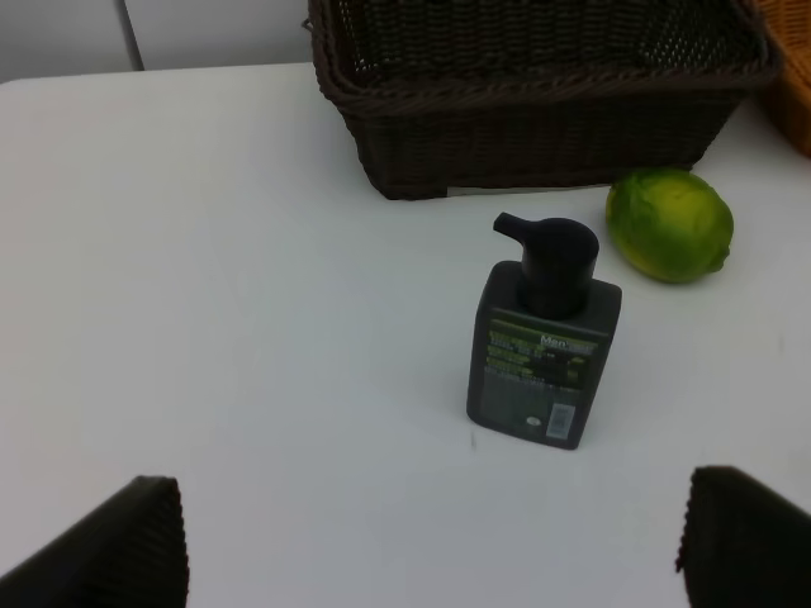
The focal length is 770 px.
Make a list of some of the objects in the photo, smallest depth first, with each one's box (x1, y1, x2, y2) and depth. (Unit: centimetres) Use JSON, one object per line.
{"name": "black pump bottle", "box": [468, 214, 622, 450], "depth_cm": 34.8}
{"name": "dark brown wicker basket", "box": [309, 0, 779, 199], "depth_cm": 45.4}
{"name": "green lime", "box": [606, 168, 734, 282], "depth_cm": 46.0}

